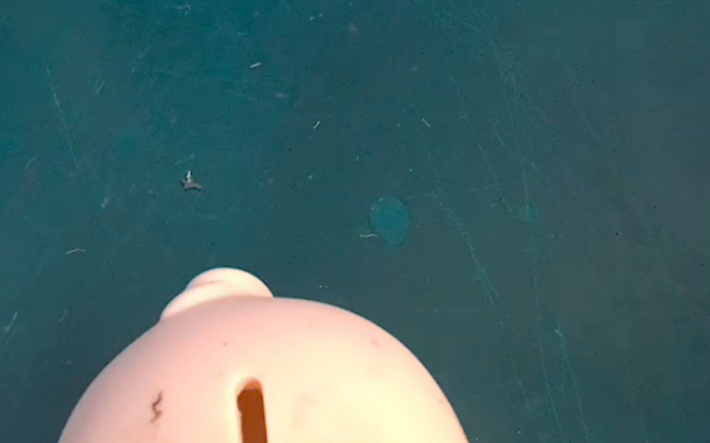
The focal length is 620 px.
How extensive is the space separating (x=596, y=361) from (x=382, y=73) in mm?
133

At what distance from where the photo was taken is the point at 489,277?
8.90 inches

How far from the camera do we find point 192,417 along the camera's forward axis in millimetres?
104

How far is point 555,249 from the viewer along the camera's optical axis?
0.765ft

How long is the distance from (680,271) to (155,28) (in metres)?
0.228

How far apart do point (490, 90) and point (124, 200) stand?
0.505ft

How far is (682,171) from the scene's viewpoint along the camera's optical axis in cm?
25.3

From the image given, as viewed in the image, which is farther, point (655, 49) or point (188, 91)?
point (655, 49)

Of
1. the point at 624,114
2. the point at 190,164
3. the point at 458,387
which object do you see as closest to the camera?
the point at 458,387

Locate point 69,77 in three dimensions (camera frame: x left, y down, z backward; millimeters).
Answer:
(123, -57, -253)

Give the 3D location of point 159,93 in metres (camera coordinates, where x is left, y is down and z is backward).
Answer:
(0.083, -0.050, -0.252)

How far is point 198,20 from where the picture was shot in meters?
0.272

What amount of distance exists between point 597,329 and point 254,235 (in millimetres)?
123

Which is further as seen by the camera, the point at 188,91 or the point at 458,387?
the point at 188,91

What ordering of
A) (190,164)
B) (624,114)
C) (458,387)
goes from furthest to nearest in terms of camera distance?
1. (624,114)
2. (190,164)
3. (458,387)

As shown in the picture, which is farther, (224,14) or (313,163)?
(224,14)

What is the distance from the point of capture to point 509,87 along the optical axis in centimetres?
26.6

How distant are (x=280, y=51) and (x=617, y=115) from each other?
0.460ft

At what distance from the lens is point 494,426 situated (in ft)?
0.667

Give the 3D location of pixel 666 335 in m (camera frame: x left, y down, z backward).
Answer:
(-0.104, 0.037, -0.222)

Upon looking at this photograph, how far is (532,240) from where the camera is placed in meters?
0.234

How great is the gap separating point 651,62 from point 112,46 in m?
0.230

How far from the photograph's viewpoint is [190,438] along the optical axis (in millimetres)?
102
